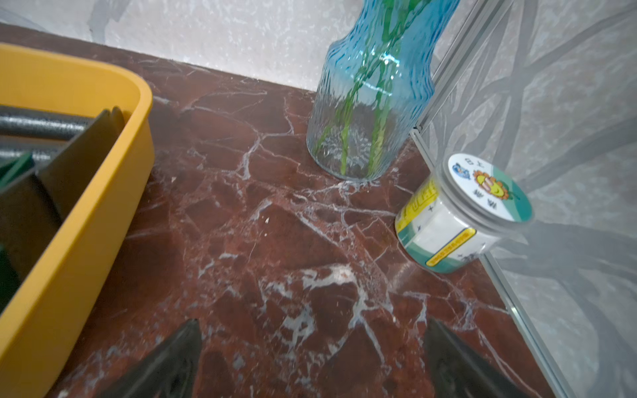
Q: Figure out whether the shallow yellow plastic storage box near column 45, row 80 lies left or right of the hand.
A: Left.
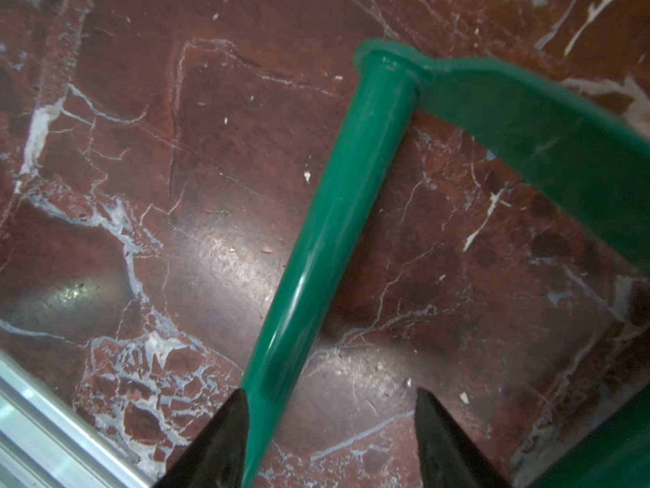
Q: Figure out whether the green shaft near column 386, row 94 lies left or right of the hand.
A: Right.
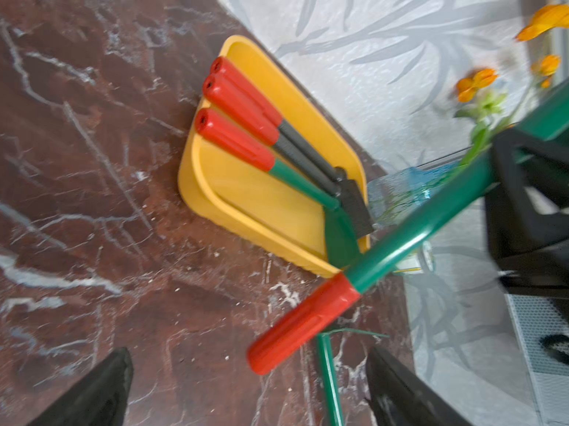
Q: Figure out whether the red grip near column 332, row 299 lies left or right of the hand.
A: Right.
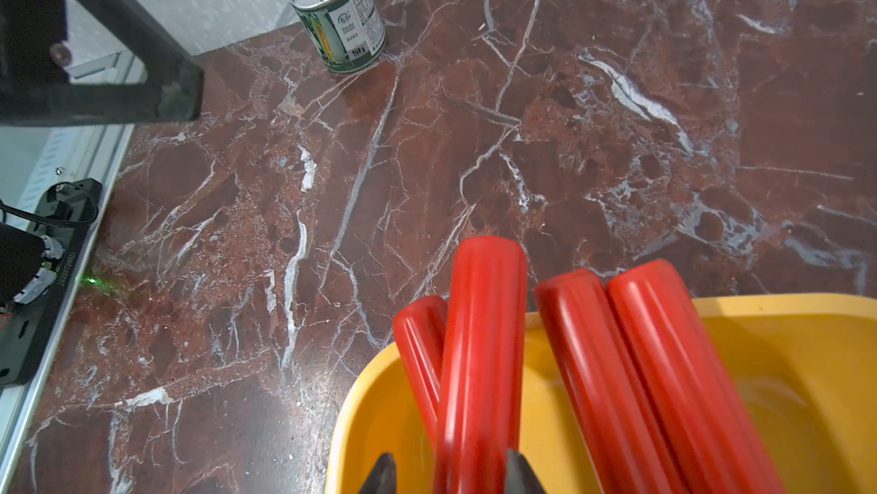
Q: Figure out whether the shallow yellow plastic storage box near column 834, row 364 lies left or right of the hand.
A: Right.
